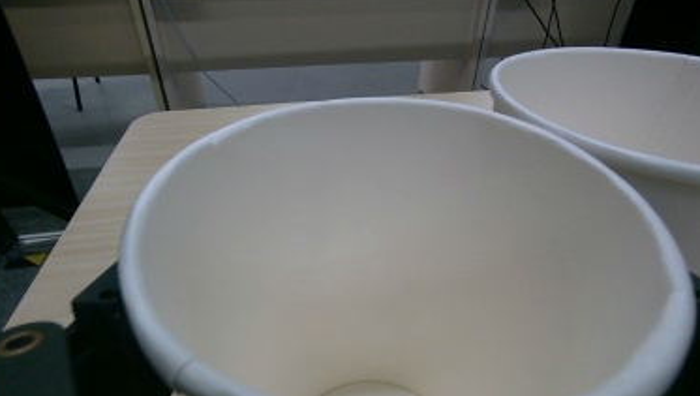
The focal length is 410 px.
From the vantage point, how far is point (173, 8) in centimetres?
138.1

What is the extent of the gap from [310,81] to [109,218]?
1649 millimetres

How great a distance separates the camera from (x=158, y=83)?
1.475m

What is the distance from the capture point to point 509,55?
5.362 feet

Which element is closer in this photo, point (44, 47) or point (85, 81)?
point (44, 47)

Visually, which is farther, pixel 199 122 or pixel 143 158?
pixel 199 122

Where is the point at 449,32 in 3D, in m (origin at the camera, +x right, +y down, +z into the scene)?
(0.375, -0.623, 1.550)

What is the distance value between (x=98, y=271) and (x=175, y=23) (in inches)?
56.79

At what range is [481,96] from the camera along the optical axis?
41.2 centimetres

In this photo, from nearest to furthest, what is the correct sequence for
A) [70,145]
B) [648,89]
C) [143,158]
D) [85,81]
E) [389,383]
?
[648,89], [389,383], [143,158], [70,145], [85,81]

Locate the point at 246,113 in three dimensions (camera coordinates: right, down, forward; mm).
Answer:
(-96, -78, 379)

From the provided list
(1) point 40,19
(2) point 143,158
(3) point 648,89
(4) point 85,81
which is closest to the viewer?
(3) point 648,89

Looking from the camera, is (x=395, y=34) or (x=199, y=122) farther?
(x=395, y=34)

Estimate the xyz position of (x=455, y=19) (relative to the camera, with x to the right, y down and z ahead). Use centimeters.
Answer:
(39.0, -66.2, 152.6)

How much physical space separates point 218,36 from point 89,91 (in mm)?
1018

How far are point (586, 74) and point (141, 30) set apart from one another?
5.059 feet

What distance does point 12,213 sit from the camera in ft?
4.182

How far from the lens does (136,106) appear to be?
188.2cm

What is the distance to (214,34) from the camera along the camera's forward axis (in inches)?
56.91

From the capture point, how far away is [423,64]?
1.815 meters

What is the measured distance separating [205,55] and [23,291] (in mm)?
941

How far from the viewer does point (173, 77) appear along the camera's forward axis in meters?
1.502

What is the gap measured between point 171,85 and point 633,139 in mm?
1602
